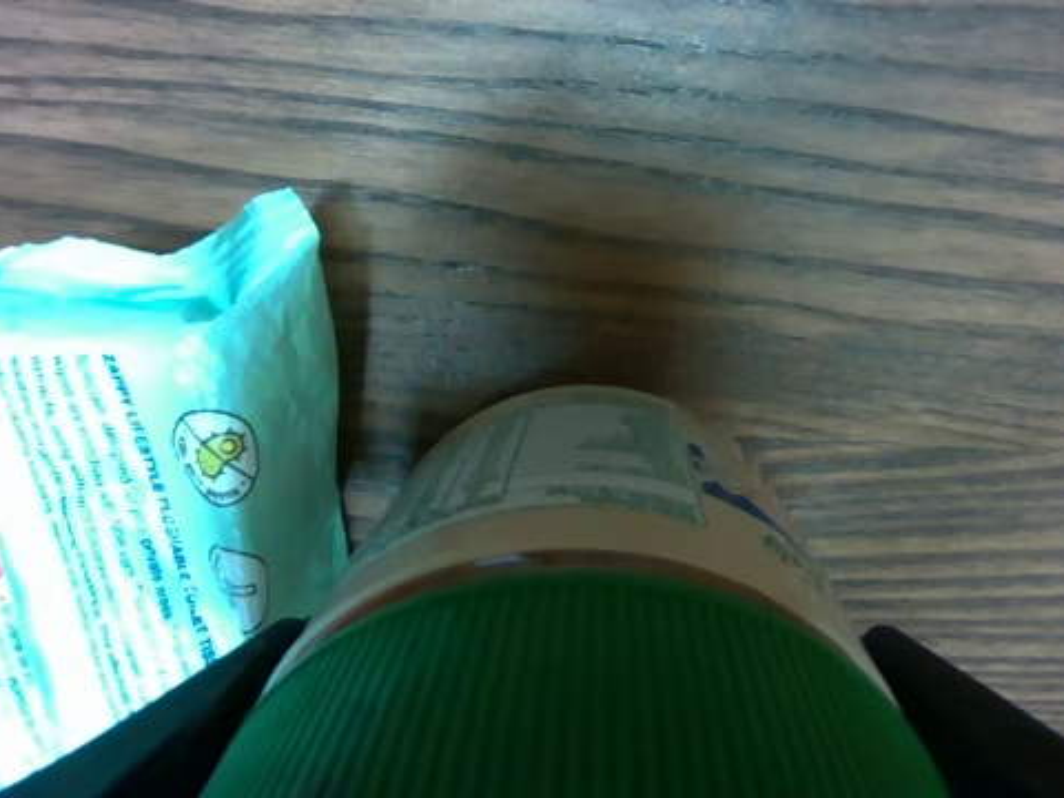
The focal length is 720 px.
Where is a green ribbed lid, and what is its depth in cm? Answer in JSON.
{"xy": [533, 683], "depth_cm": 5.5}
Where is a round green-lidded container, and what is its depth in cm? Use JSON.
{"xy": [570, 641], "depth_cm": 5.9}
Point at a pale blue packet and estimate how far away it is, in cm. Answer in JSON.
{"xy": [118, 517], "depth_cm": 9.7}
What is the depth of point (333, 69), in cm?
10.4
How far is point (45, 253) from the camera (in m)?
0.09
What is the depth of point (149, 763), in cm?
6.0
